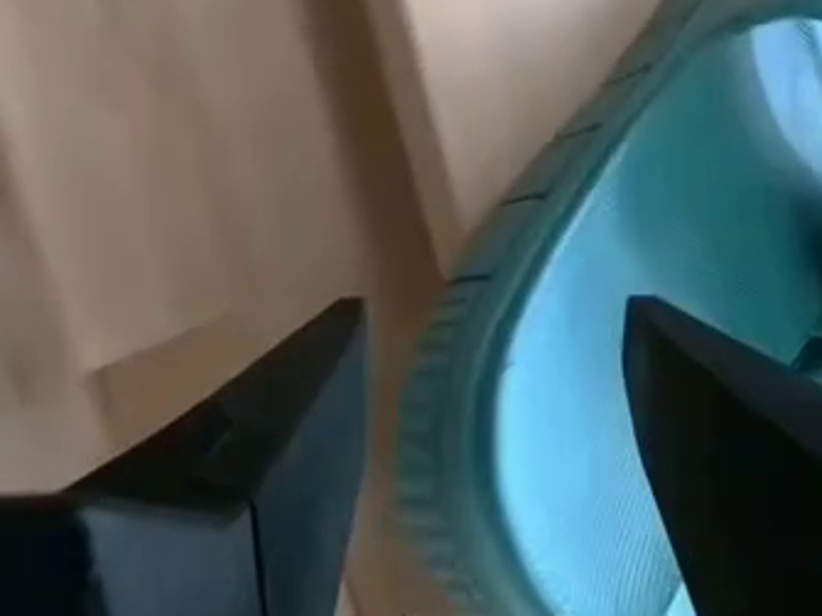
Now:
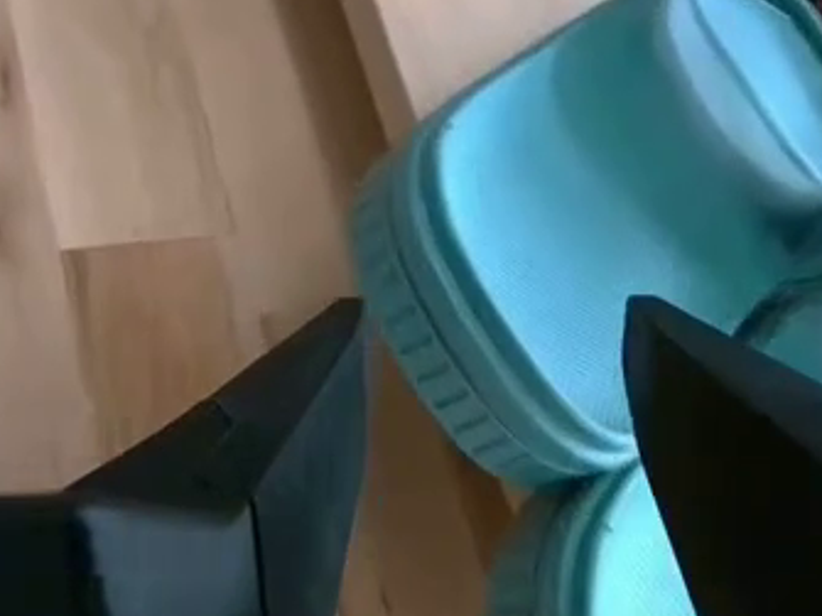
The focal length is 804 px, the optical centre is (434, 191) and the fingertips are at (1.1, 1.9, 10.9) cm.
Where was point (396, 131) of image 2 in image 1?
[445, 249]
